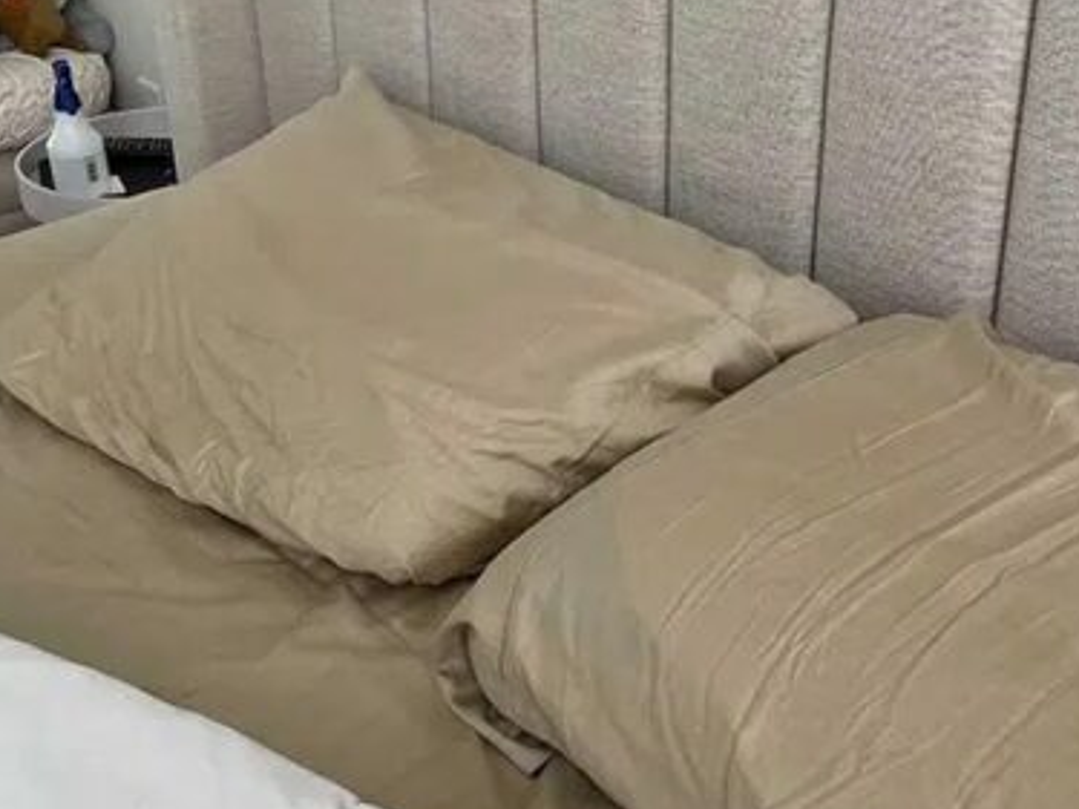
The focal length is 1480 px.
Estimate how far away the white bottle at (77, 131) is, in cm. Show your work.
Edges: (60, 56), (85, 202)
Physical span ≈ 19.5 cm
Apparent span = √((85 - 60)² + (202 - 56)²) = 148 px
Depth = focal length · physical span / apparent span = 1480 · 19.5 / 148 = 195.0 cm
